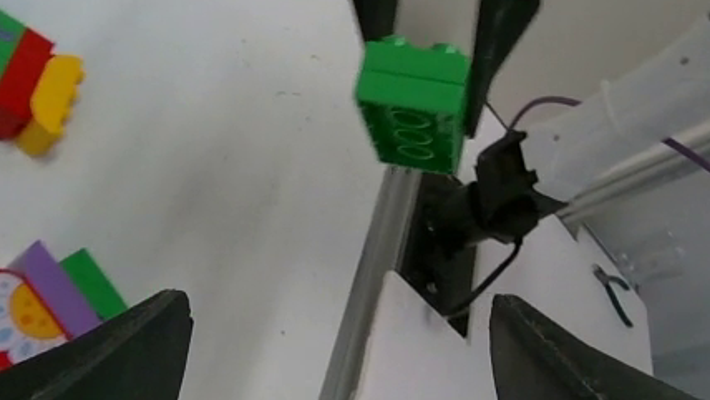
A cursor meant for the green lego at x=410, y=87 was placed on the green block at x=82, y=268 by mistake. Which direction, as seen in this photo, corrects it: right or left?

right

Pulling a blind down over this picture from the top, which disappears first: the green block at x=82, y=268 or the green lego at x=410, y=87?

the green lego

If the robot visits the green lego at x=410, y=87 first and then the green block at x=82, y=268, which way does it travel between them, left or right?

left

